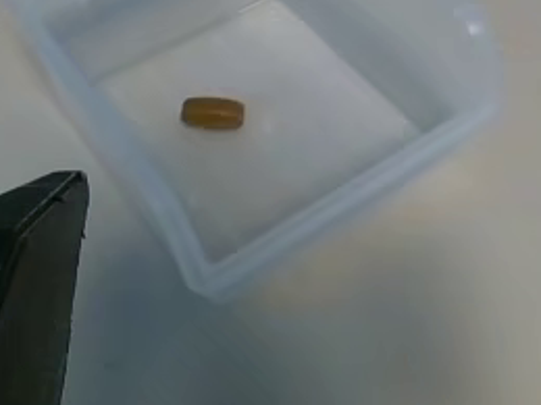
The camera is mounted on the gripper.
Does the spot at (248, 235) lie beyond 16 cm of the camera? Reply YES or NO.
YES
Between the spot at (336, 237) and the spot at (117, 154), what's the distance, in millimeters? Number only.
73
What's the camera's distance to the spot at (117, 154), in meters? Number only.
0.253
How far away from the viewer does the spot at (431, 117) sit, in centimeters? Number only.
25.9
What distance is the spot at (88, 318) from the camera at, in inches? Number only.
8.8
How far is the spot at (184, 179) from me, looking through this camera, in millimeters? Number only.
247
